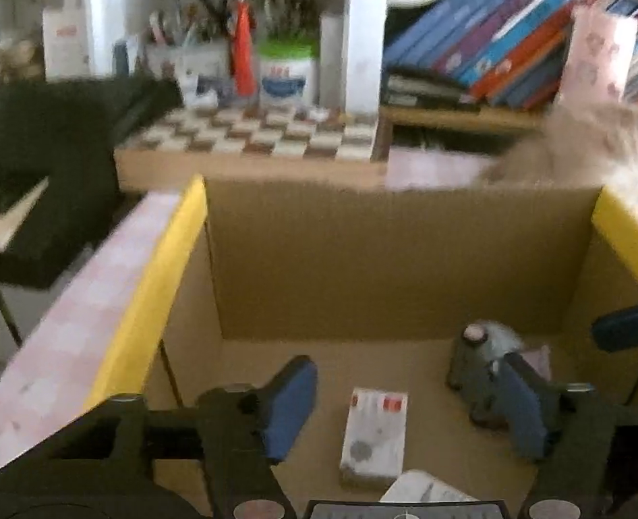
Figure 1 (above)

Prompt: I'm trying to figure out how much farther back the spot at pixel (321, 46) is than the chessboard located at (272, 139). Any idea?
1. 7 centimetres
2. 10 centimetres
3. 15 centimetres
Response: 3

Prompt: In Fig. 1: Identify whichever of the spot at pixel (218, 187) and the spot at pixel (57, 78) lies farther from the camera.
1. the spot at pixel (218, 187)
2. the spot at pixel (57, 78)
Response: 2

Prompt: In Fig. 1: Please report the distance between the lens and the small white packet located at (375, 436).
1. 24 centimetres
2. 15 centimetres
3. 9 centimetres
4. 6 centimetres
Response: 1

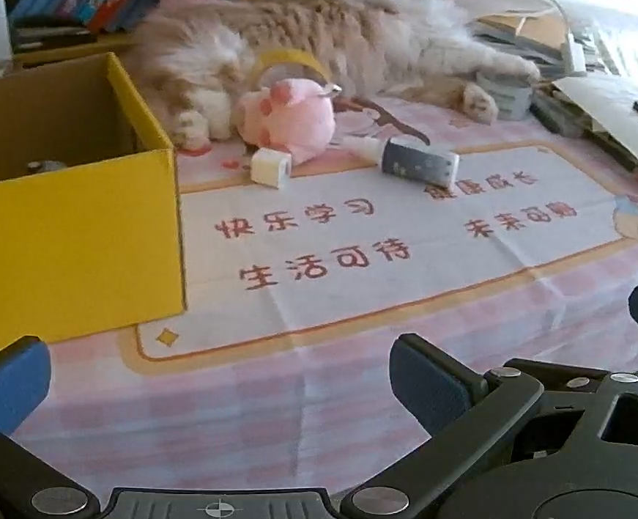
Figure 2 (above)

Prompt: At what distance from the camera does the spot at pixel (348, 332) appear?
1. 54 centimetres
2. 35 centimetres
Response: 2

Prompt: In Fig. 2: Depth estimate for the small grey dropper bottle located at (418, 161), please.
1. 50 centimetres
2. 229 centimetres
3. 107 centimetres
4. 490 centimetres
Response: 1

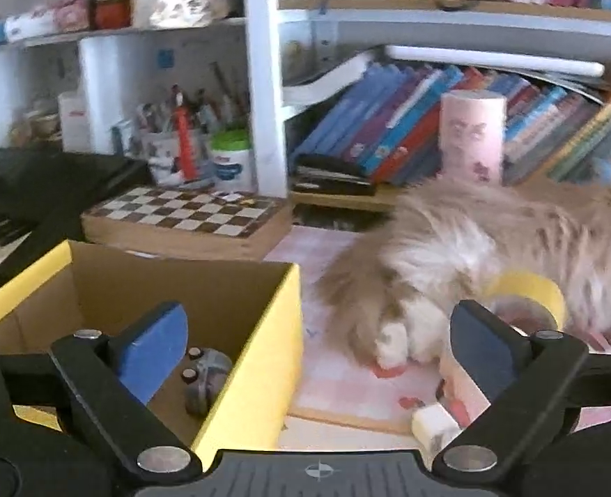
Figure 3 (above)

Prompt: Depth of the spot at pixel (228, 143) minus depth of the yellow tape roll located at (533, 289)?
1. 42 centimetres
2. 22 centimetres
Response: 1

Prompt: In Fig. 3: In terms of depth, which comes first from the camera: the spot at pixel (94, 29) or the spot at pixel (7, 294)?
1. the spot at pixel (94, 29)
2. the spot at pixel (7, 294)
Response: 2

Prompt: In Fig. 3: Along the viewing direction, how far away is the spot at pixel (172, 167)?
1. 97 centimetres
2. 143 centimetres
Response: 1

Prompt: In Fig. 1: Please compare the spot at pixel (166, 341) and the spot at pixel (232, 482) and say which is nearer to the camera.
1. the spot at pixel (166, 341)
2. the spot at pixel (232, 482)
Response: 2

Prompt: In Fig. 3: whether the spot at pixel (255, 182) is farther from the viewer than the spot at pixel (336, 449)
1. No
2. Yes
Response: 2

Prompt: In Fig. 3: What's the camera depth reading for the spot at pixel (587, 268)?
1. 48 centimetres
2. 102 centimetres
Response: 1

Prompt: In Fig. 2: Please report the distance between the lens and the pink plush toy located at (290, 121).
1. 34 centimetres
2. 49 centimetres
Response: 2

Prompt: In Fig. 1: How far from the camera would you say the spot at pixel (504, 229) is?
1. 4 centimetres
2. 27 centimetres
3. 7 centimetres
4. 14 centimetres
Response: 2

